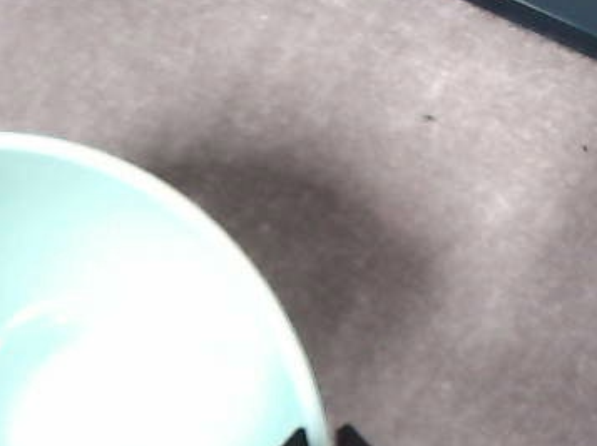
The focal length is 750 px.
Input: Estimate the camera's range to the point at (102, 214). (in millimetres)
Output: 149 mm
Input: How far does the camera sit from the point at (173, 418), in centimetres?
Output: 16.7 cm
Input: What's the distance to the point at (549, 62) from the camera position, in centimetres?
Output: 16.9 cm
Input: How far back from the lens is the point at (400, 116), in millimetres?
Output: 172 mm
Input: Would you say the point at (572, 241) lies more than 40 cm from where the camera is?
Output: no
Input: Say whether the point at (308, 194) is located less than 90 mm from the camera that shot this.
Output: no
